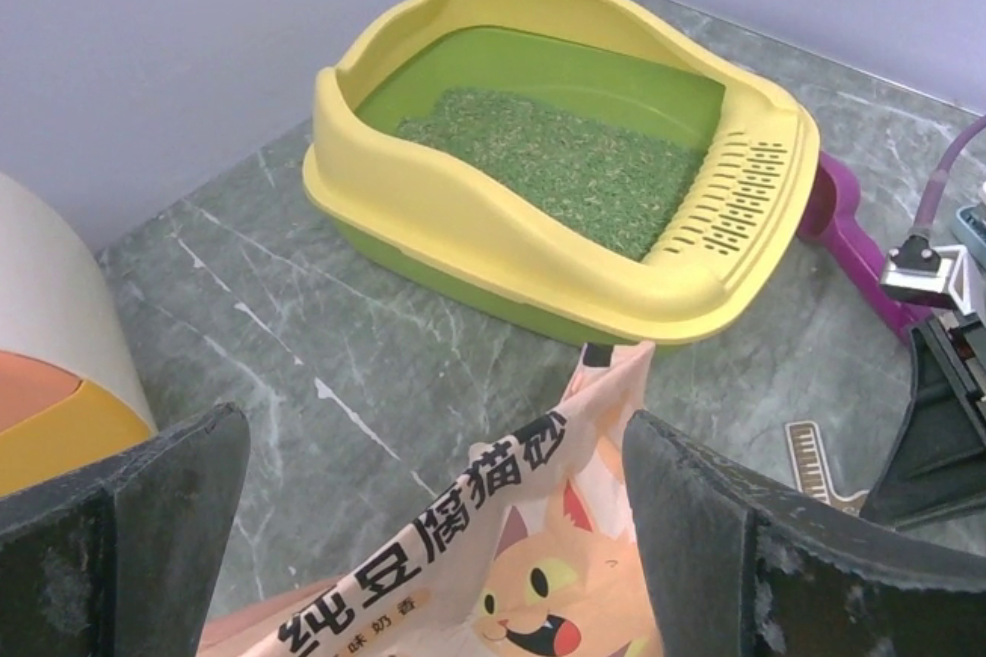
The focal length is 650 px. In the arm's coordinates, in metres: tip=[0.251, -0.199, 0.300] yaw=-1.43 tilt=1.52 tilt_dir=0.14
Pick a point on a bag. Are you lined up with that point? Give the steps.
Bag: pixel (491, 609)
Going straight down, the gripper lands at: (486, 613)
Gap right in the image ≈ 0.002 m
Gap up in the image ≈ 0.002 m
Image right, in the arm's axes = (cos(yaw), sin(yaw)) = (cos(-1.43), sin(-1.43)) = (0.140, -0.990)
Image up, in the arm's axes = (-sin(yaw), cos(yaw)) = (0.990, 0.140)
Move = gap right * image right + gap up * image up = 0.002 * (0.140, -0.990) + 0.002 * (0.990, 0.140) = (0.002, -0.002) m
Goal = tip + move = (0.251, -0.199) + (0.002, -0.002) = (0.253, -0.201) m
Length of the move = sqrt(0.002^2 + (-0.002)^2) = 0.003 m
Lined up (within 0.02 m)? 0.003 < 0.02, so yes
